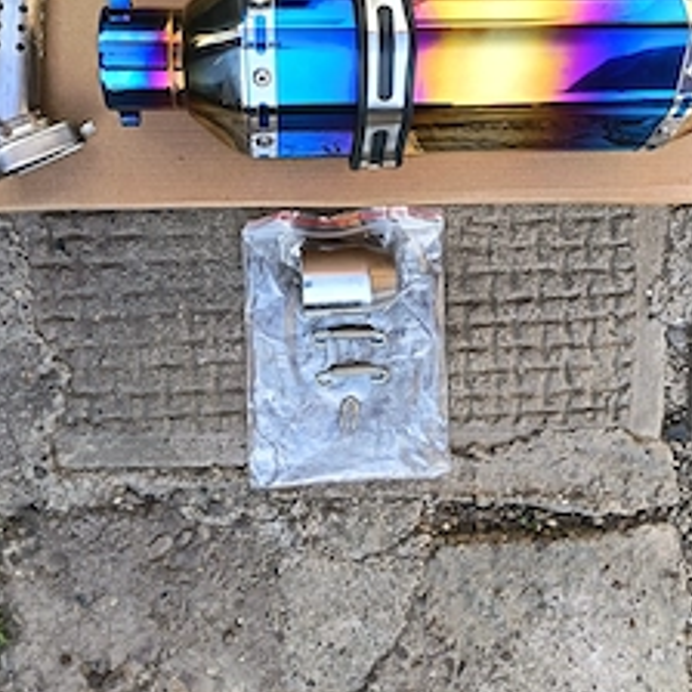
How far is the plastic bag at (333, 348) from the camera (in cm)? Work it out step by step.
Edge pixels: (344, 212), (344, 483)
Physical span ≈ 19.3 cm
Apparent span = 483 - 212 = 271 px
Focal length ≈ 860 px
Depth = focal length × physical span / apparent span = 860 × 19.3 / 271 = 61.2 cm
